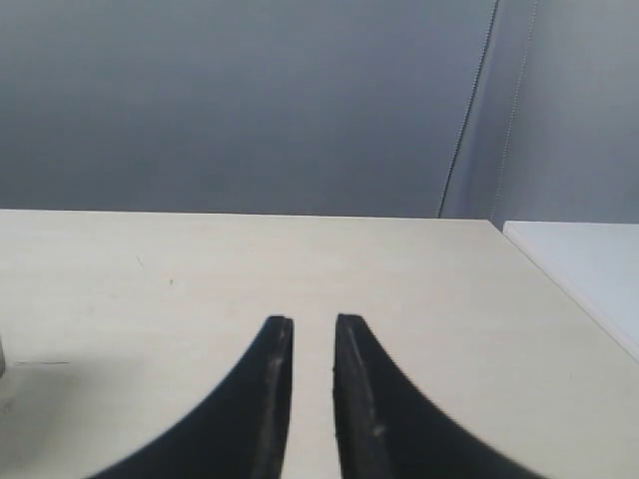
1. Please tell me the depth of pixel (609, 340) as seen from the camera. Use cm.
49.5 centimeters
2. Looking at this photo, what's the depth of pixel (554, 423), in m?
0.389 meters
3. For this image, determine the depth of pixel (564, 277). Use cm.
59.7 centimeters
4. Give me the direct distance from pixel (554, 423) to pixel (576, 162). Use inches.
22.5 inches
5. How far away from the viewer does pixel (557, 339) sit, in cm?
49.1 centimeters
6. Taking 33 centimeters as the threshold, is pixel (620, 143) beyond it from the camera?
yes
